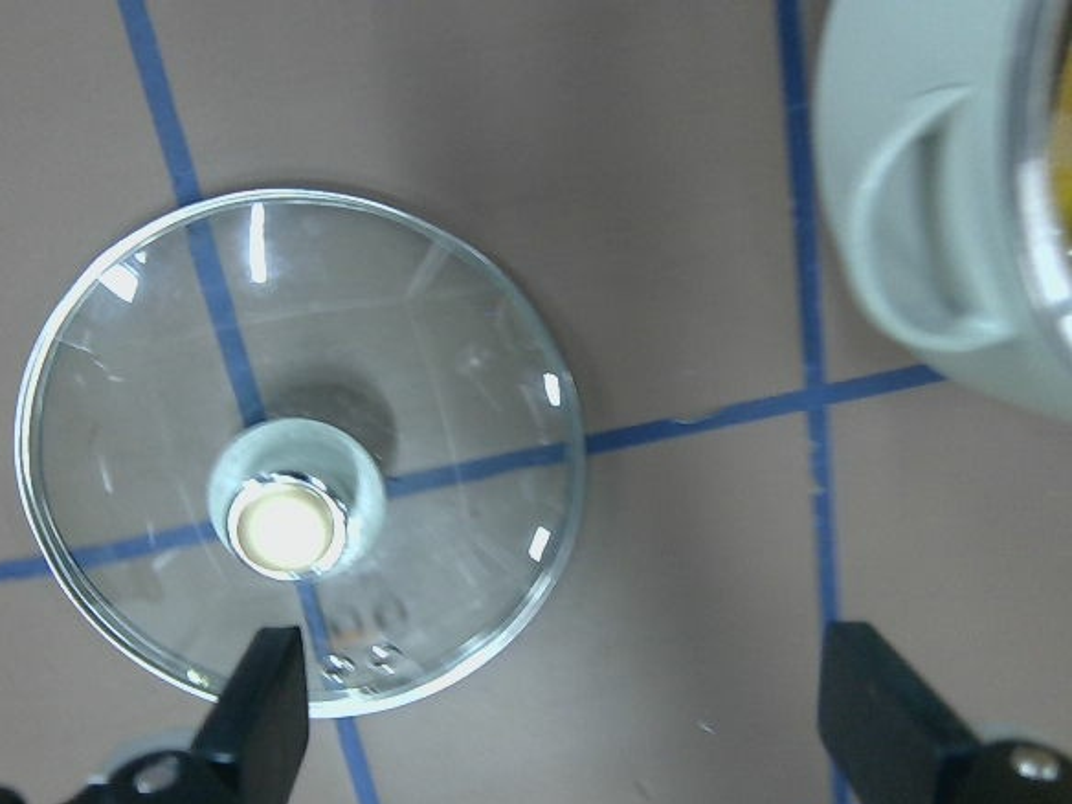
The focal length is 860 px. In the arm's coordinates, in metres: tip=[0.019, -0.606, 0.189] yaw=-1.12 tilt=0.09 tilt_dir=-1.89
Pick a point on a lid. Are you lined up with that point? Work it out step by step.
Lid: pixel (298, 413)
Spot straight below the gripper: (503, 394)
Error right in the picture ≈ -0.086 m
Error up in the picture ≈ -0.005 m
Picture right, in the arm's axes = (cos(yaw), sin(yaw)) = (cos(-1.12), sin(-1.12)) = (0.436, -0.900)
Picture up, in the arm's axes = (-sin(yaw), cos(yaw)) = (0.900, 0.436)
Move = error right · picture right + error up · picture up = -0.086 · (0.436, -0.900) + (-0.005) · (0.900, 0.436) = (-0.042, 0.075) m
New position = tip + move = (0.019, -0.606) + (-0.042, 0.075) = (-0.023, -0.531) m
Length of the move = √((-0.042)² + 0.075²) = 0.086 m
Lined up (within 0.02 m)? 0.086 ≥ 0.02, so no
